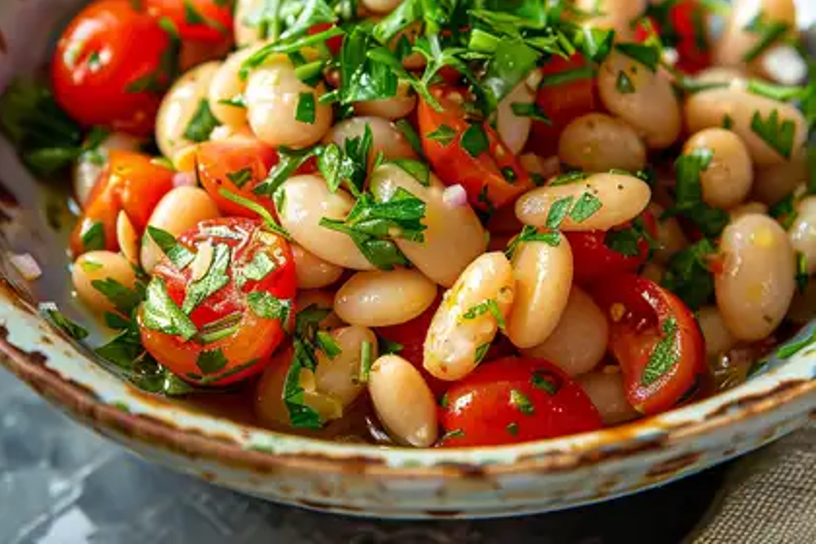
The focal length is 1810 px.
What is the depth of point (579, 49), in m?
0.259
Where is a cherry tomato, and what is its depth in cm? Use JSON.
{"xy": [228, 306], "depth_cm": 23.7}
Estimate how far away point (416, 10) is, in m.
0.252
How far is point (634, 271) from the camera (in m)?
0.250
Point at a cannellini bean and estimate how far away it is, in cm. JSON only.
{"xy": [587, 203], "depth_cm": 24.0}
